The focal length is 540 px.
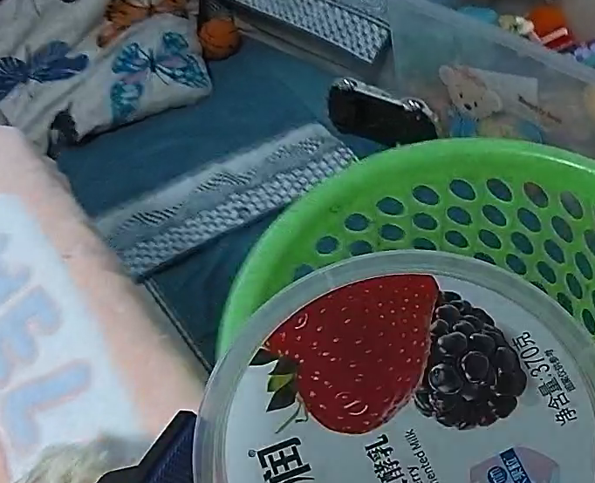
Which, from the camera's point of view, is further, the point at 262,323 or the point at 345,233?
the point at 345,233

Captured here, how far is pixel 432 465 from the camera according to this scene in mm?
89

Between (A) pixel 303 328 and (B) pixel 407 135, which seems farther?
(B) pixel 407 135

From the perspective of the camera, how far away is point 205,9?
1.124 metres

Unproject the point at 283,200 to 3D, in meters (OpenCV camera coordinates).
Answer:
(-0.019, -0.056, 0.740)

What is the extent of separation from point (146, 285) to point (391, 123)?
1.360ft

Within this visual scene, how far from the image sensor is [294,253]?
268 millimetres

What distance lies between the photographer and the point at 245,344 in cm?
11.1

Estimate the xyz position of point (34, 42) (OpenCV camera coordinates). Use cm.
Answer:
(-52.3, -37.8, 89.7)

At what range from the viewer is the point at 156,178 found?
0.839 metres

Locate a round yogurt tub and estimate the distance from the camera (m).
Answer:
(411, 453), 0.091 m

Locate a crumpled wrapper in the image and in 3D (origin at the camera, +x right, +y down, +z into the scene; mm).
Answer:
(62, 475), at (-89, 81, 167)

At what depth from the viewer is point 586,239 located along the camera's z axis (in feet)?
0.989

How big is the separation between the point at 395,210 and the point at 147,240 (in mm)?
510

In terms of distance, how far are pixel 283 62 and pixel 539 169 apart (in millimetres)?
833

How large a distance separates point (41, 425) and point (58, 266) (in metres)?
0.099

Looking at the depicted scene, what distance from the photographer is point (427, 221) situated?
325 millimetres

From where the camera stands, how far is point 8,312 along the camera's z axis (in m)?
0.279

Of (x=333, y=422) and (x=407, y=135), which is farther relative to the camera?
(x=407, y=135)
